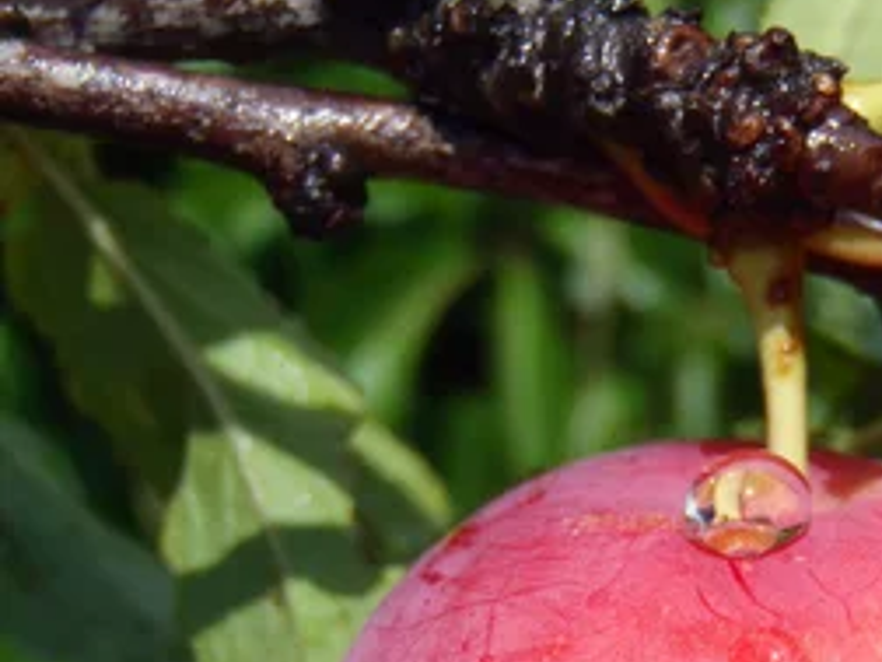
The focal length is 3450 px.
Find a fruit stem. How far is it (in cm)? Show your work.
Location: (778, 341)
Opposite edges: (764, 239), (799, 471)
Apparent span = sqrt((799 - 764)^2 + (471 - 239)^2) = 235 px
Real span: about 1.1 cm
Distance = focal length * real span / apparent span = 3450 * 1.1 / 235 = 16.1 cm
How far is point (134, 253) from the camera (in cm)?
18.6
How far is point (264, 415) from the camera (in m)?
0.18
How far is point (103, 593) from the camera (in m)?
0.20
